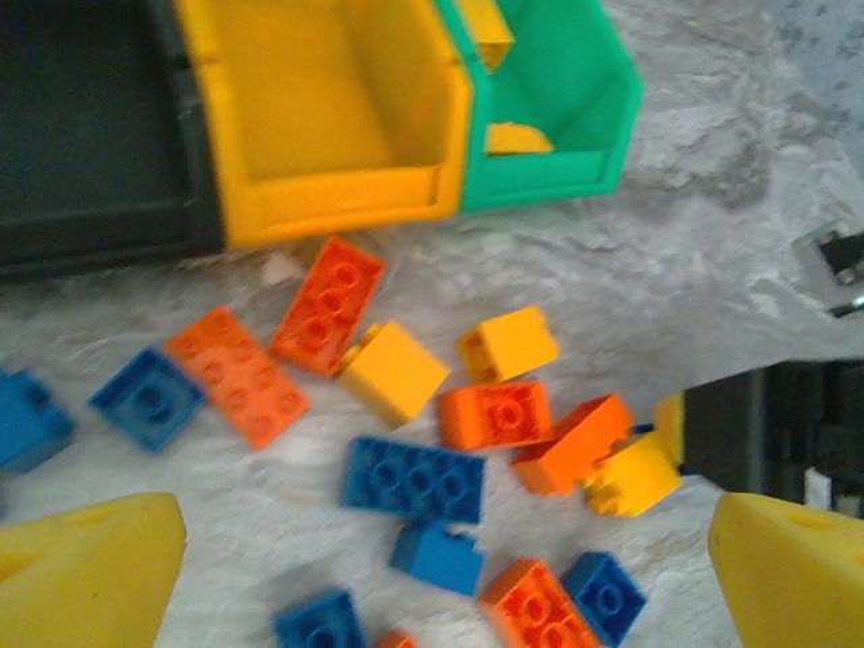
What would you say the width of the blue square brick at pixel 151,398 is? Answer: About 3.4 centimeters.
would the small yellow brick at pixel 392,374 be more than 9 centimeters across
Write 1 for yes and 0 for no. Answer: 0
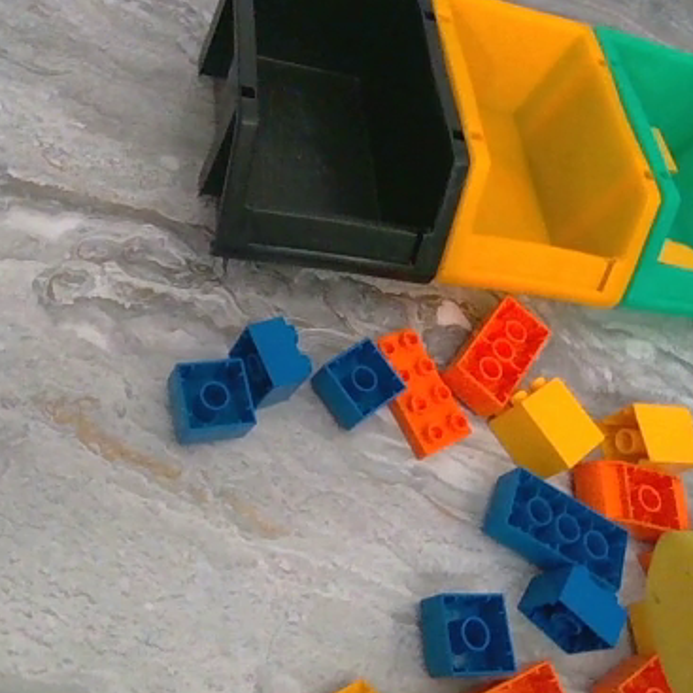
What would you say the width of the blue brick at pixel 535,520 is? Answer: About 3.7 centimeters.
